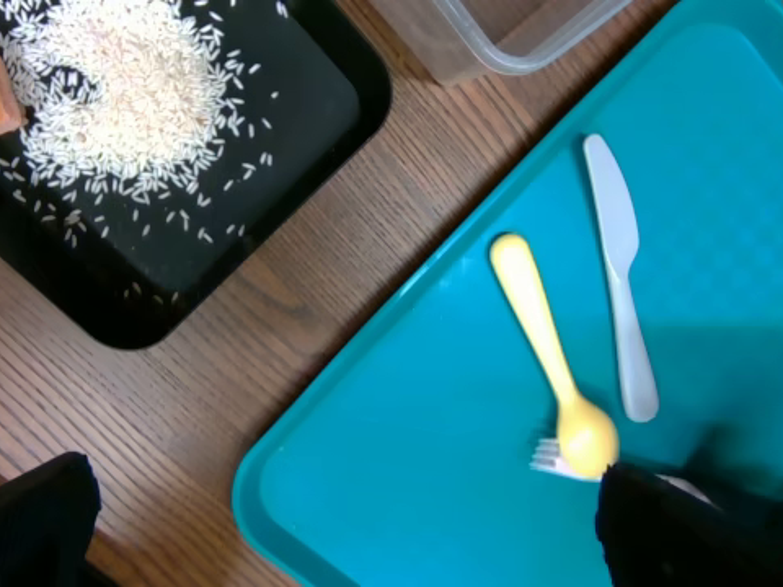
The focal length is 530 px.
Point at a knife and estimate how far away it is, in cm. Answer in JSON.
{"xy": [617, 220], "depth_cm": 29.7}
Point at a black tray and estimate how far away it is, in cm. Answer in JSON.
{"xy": [323, 70], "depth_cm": 27.1}
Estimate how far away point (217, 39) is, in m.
0.261
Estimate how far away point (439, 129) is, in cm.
28.4
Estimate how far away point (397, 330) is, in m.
0.302
